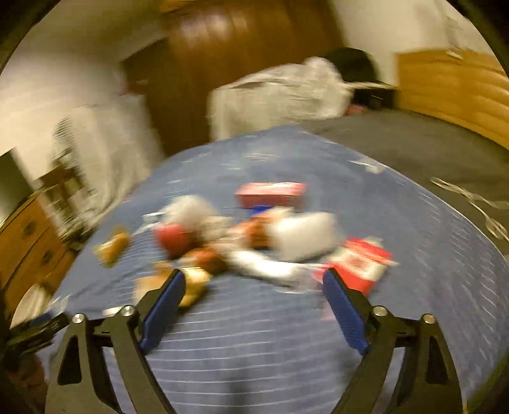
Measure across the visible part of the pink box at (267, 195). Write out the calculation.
Real size ≈ 13.4 cm
Endpoints: (235, 195), (302, 195)
Apparent size = 302 − 235 = 67 px
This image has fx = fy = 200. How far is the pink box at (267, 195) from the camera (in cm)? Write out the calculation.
Depth = focal length × real size / apparent size = 200 × 13.4 / 67 = 40.0 cm
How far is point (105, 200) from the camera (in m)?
1.088
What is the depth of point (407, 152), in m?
0.436
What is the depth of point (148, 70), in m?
1.820
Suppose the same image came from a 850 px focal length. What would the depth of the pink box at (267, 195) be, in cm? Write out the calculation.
Depth = focal length × real size / apparent size = 850 × 13.4 / 67 = 170.0 cm
